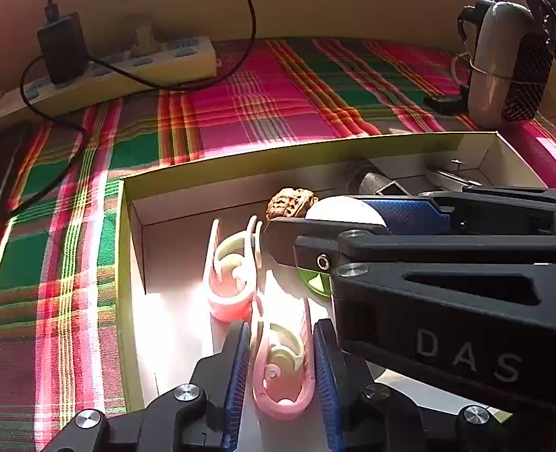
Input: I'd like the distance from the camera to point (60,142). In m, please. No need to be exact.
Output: Around 0.23 meters.
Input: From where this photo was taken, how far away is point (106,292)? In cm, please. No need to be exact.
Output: Approximately 14 centimeters.
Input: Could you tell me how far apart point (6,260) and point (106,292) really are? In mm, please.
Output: roughly 84 millimeters
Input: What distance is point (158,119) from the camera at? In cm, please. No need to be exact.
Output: It's about 24 centimeters away.
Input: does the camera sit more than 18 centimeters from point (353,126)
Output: Yes.
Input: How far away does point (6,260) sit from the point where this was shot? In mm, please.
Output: 149 millimeters, roughly.
